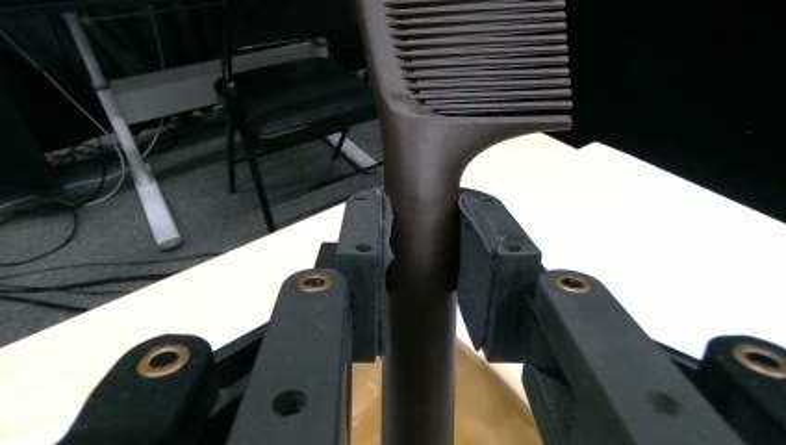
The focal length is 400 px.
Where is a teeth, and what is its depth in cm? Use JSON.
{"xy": [481, 50], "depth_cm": 9.9}
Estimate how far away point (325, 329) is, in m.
0.063
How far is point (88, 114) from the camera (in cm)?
142.8
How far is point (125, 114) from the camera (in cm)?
133.3
